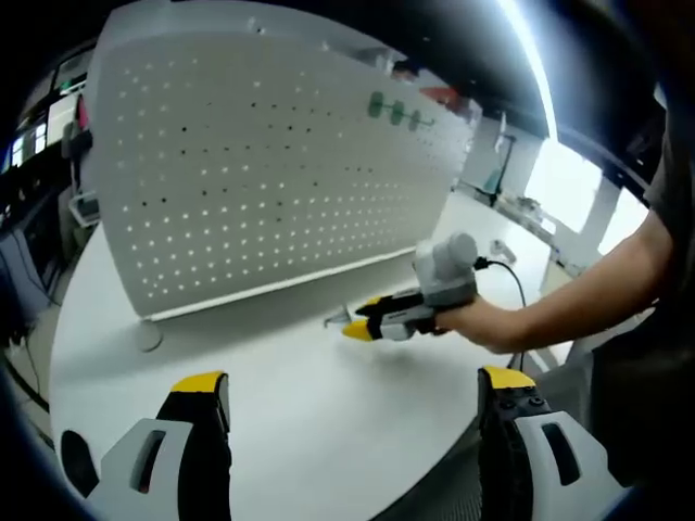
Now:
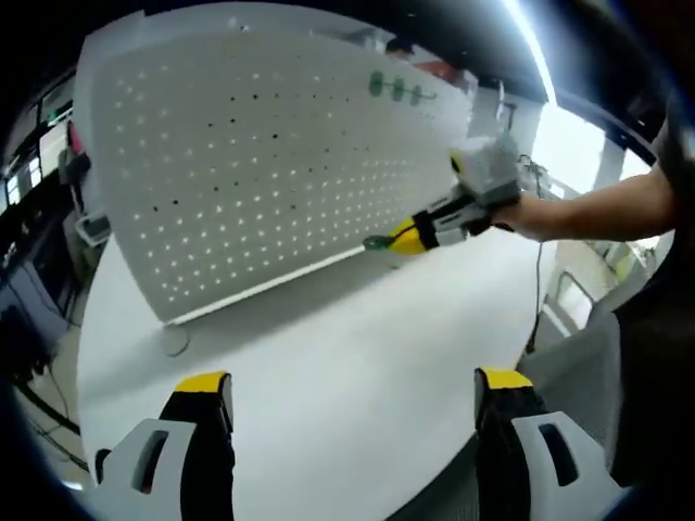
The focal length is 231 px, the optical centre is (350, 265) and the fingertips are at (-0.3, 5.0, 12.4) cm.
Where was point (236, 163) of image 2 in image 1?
[227, 168]
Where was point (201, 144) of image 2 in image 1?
[196, 146]
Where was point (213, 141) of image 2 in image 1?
[208, 144]
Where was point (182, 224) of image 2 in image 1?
[169, 222]
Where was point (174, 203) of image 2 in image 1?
[162, 201]
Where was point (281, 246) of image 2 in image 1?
[262, 257]
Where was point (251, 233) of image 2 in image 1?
[234, 241]
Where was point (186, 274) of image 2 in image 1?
[167, 272]
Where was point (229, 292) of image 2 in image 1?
[207, 296]
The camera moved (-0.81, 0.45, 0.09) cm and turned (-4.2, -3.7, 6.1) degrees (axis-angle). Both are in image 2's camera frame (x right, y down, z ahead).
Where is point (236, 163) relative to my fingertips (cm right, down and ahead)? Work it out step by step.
Match in image 1: (227, 168)
Lens distortion: too large to triangulate
Depth ≈ 22.3 cm
Right of the camera ≈ -13.1 cm
Down from the camera ≈ -11.7 cm
From the fingertips = (right, down, depth) - fingertips = (-13.1, -11.7, 22.3) - (-0.3, 5.0, 12.4) = (-12.8, -16.7, 9.9) cm
Between the fingers? no
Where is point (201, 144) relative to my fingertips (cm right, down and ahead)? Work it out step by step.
Match in image 1: (196, 146)
Lens distortion: too large to triangulate
Depth ≈ 18.3 cm
Right of the camera ≈ -15.9 cm
Down from the camera ≈ -12.8 cm
From the fingertips = (right, down, depth) - fingertips = (-15.9, -12.8, 18.3) - (-0.3, 5.0, 12.4) = (-15.6, -17.8, 5.9) cm
Between the fingers? no
